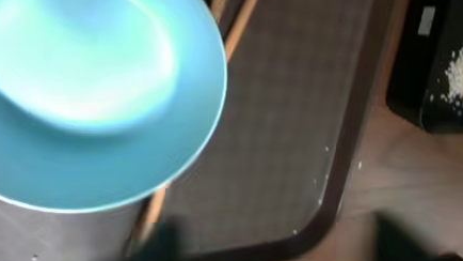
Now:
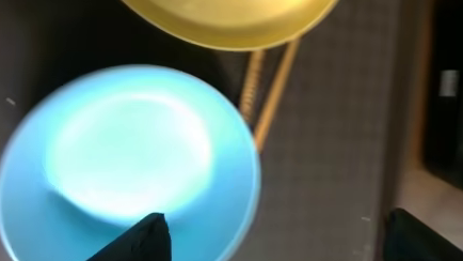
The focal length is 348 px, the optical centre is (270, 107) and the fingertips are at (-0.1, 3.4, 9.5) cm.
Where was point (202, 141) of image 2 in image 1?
[164, 47]
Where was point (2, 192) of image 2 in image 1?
out of view
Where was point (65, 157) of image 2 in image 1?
out of view
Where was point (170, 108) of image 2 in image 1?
[130, 5]
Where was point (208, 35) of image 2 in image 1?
out of view
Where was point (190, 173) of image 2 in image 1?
[147, 82]
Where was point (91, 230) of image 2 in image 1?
[30, 131]
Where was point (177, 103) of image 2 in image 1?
out of view
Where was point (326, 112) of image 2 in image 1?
[302, 35]
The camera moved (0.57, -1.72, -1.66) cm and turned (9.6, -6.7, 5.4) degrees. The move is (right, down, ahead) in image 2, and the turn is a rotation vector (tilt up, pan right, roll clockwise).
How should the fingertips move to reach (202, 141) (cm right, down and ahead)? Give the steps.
Same point in image 1: (164, 47)
Lens distortion: small
Corrected for the turn = (164, 47) rotated by (-9.6, 6.7, -5.4) degrees = (206, 115)
Parallax in y = 115 - 141 = -26 px
Pixels from centre = 115 - 107 = 8 px
Depth = (focal length * move down - pixels from centre * move ahead) / parallax = (348 * (-1.72) - 8 * (-1.66)) / (-26) = (-598.56 - (-13.28)) / (-26) = -585.28 / (-26) = 22.5 cm
Right of the camera = (x - centre x) * depth / focal length = (202 - 270) * 22.5 / 348 = -4.4 cm
Down from the camera = (y - centre y) * depth / focal length = (141 - 107) * 22.5 / 348 = 2.2 cm
From the fingertips = (right, down, depth) - fingertips = (-4.4, 2.2, 22.5) - (-0.1, 3.4, 9.5) = (-4.3, -1.2, 13.0) cm
Is that point where the fingertips would close? no
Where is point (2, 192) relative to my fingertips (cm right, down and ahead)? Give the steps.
Same point in image 1: out of view, so can't triangulate
Depth by eye: about 15.7 cm
Right of the camera: about -12.3 cm
Down from the camera: about 3.9 cm
From the fingertips = (right, down, depth) - fingertips = (-12.3, 3.9, 15.7) - (-0.1, 3.4, 9.5) = (-12.2, 0.5, 6.2) cm
Is that point where the fingertips would close? no
